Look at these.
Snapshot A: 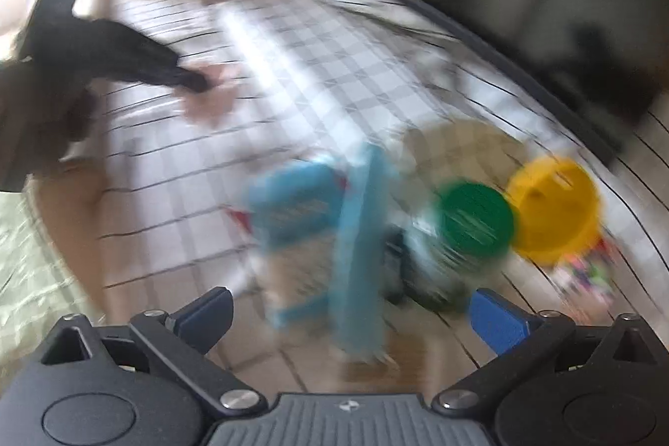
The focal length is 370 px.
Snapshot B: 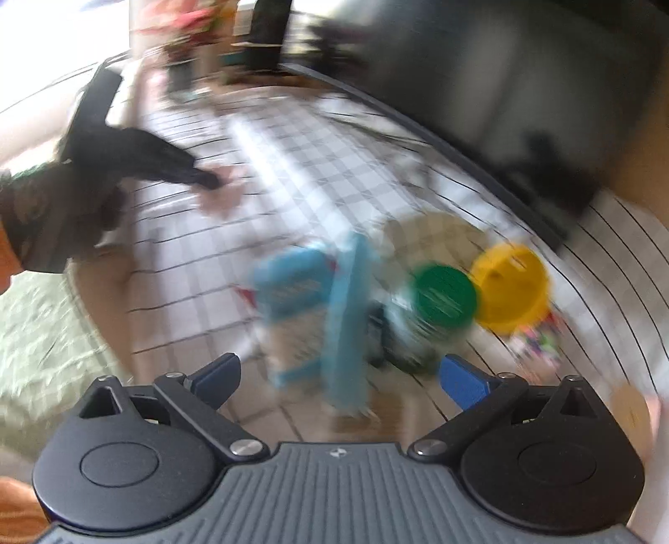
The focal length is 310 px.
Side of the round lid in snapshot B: right.
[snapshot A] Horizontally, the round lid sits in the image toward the right.
